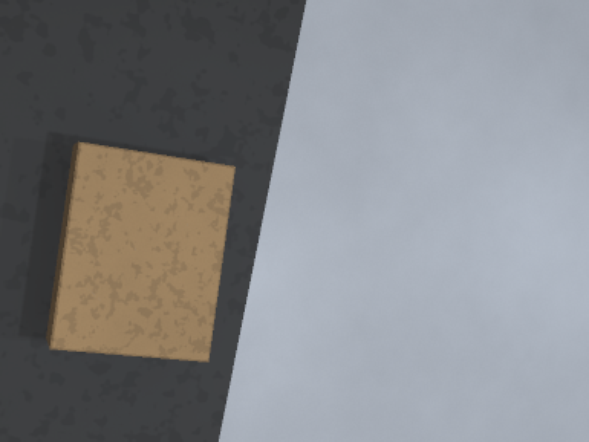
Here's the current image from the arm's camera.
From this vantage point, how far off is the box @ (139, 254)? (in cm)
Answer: 29.0
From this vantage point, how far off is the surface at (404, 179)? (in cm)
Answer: 35.4
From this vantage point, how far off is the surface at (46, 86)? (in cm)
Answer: 29.9
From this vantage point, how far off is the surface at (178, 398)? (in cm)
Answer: 32.1
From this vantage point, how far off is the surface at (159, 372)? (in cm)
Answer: 31.8
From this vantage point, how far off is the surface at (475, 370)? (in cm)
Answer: 37.0
